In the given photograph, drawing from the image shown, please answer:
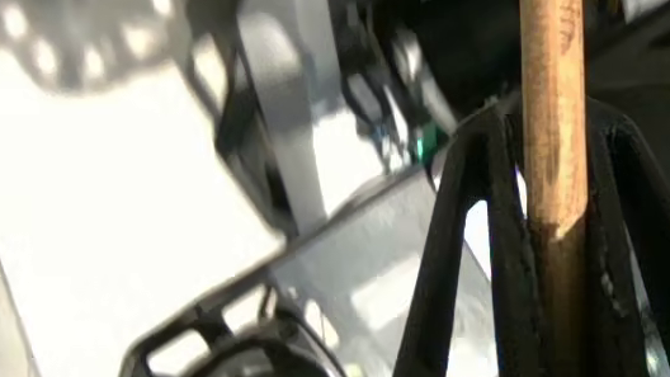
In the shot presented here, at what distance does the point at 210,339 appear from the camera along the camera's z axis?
50.3 cm

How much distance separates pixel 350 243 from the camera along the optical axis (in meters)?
0.502

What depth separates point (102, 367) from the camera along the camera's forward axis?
115.1cm

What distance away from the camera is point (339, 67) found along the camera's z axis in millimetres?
775

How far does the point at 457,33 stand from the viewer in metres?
0.804

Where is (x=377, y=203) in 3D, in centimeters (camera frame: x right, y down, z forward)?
(2.7, 0.9, 50.4)

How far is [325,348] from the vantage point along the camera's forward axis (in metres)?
0.507

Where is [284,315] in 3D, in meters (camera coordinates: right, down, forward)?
(-0.028, 0.076, 0.505)

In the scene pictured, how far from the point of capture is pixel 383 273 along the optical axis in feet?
1.656

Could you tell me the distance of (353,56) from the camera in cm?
77.7

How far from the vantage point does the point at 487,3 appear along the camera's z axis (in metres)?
0.797

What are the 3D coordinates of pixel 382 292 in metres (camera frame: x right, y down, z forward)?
(0.030, 0.064, 0.506)
